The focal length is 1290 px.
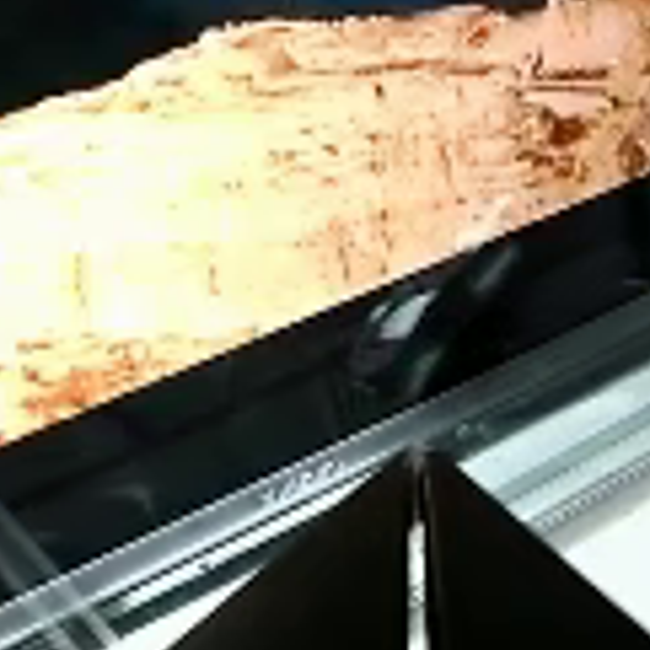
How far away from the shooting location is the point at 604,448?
437 mm

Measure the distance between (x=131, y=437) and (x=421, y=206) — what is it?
0.108 meters

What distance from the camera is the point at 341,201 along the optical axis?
365 millimetres

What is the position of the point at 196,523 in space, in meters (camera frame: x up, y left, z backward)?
(-0.055, 0.036, -0.360)

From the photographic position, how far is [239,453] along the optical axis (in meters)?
0.363

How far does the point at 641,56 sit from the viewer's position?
411 mm

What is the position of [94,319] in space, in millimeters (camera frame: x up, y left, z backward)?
(1, 59, -335)

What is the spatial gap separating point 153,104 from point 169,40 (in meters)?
0.017

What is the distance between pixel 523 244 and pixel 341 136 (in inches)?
2.98

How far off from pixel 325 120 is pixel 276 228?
0.033 m

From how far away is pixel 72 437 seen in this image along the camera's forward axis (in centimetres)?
33.7

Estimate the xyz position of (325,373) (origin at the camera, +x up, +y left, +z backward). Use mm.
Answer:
(-14, 0, -372)

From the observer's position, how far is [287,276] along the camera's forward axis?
360 mm

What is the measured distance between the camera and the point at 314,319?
1.205 feet

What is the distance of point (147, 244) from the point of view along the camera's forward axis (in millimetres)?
338

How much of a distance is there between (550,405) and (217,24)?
16.9 centimetres

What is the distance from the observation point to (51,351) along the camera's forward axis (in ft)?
1.084
